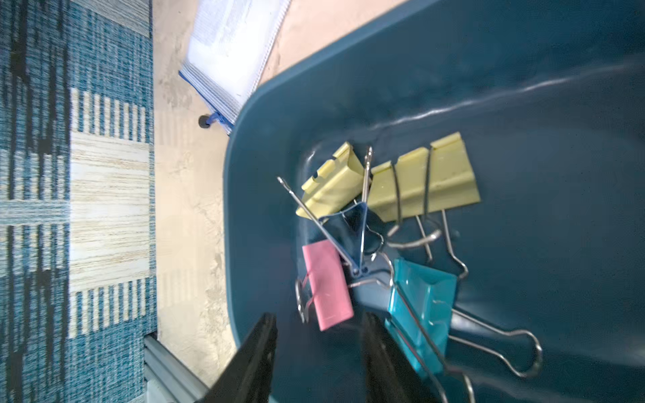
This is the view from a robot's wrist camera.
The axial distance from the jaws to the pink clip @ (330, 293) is 0.046 m.
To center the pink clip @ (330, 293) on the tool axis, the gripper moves 0.007 m to the right and 0.031 m down.
